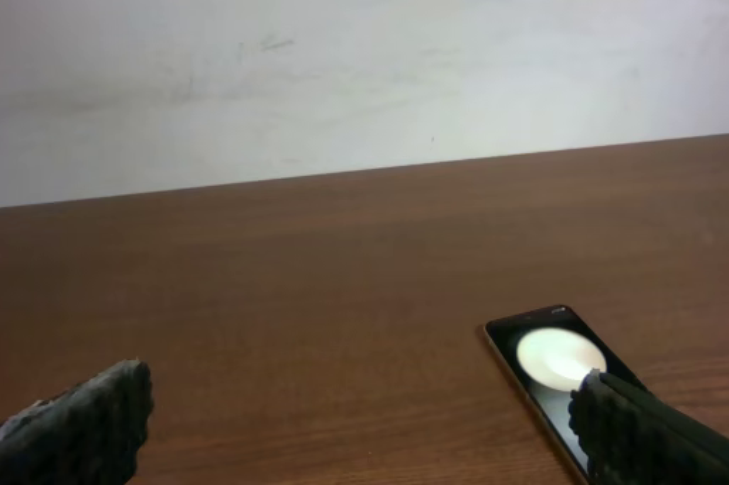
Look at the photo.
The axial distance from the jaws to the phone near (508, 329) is 20cm.
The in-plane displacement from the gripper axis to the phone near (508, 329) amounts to 10cm to the right and 14cm down.
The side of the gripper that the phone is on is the right.
